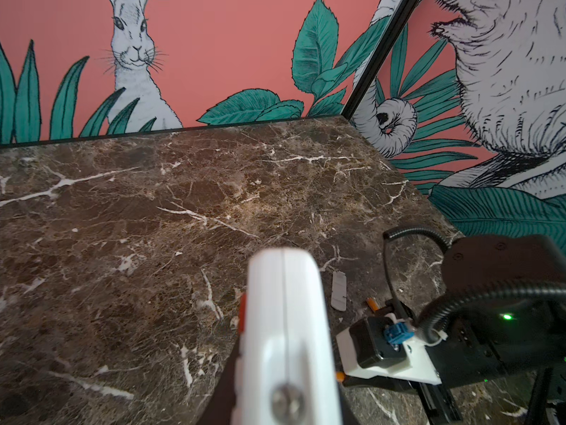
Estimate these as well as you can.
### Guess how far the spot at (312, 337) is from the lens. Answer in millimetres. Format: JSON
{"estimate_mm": 66}

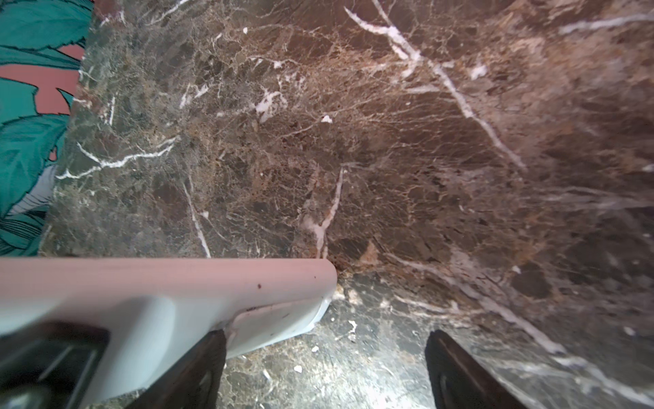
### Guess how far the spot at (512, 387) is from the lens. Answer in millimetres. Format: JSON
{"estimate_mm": 119}

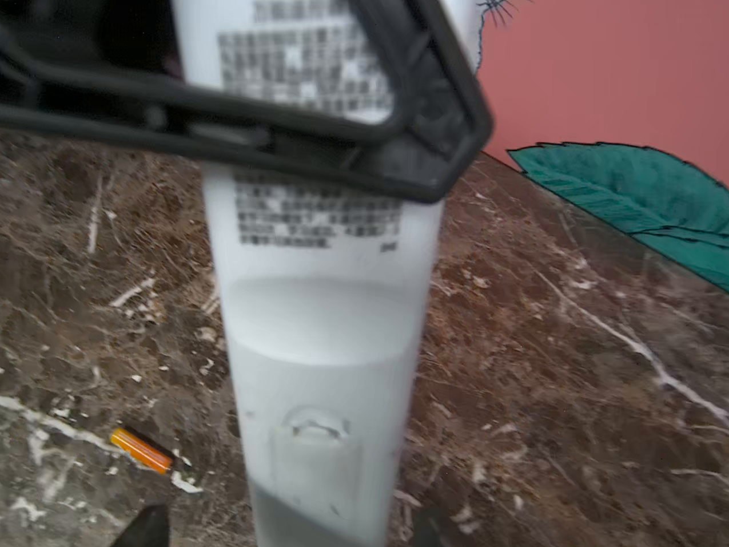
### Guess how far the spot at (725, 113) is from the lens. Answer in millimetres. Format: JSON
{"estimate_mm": 439}

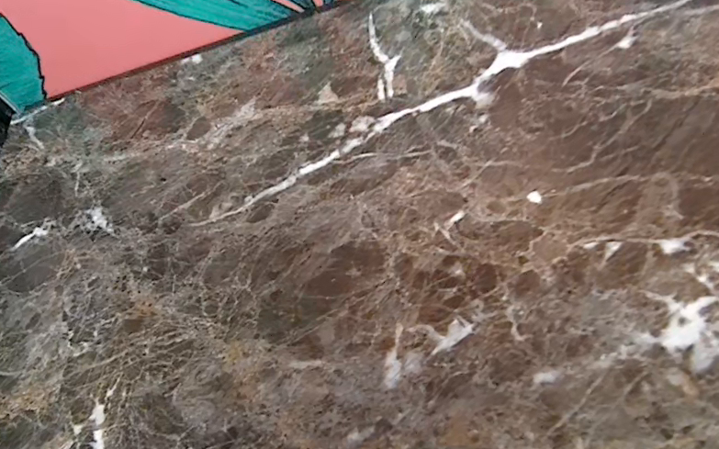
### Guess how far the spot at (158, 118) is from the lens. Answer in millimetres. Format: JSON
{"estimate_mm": 412}

